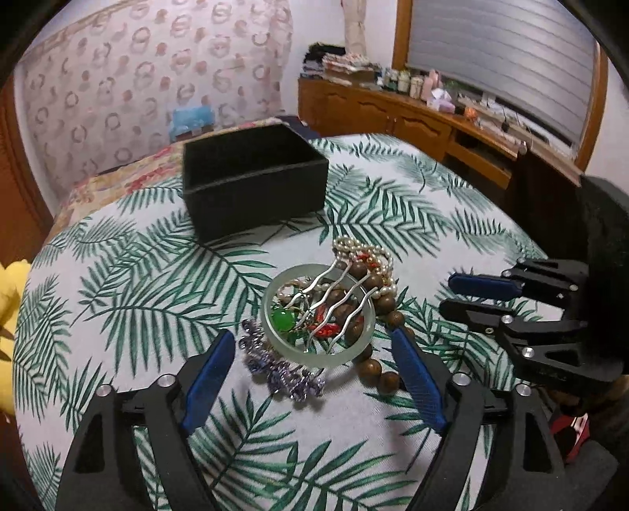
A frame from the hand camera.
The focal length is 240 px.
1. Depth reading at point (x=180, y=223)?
22.1 centimeters
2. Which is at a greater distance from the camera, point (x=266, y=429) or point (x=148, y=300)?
point (x=148, y=300)
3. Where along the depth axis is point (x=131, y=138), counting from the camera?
128.0 centimeters
